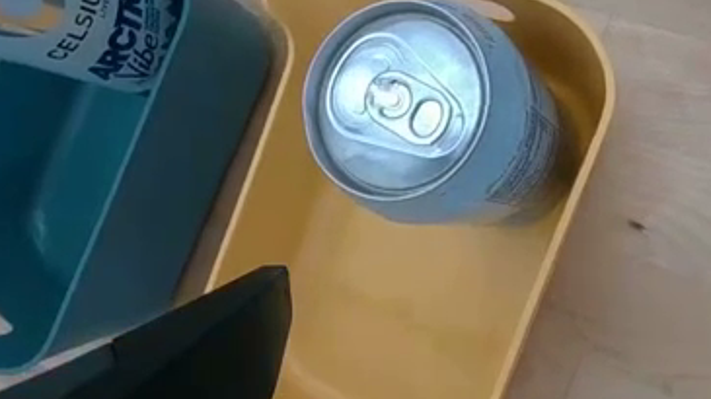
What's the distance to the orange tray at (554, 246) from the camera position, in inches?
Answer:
7.4 inches
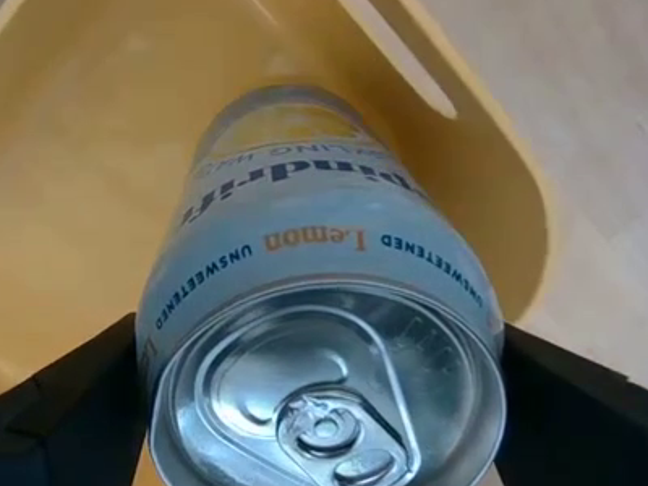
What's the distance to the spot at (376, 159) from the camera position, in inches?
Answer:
4.0 inches
